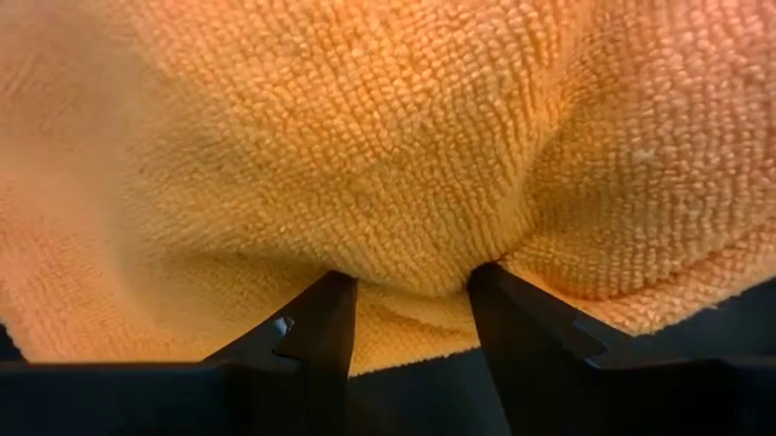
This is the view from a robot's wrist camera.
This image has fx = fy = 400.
How much left-right adjustment before the fingers are lined up with the orange microfiber cloth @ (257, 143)?
(A) 3.6 cm to the right
(B) 3.6 cm to the left
B

camera image wise should i go up or down to be aiming at the orange microfiber cloth
(A) down
(B) up
B

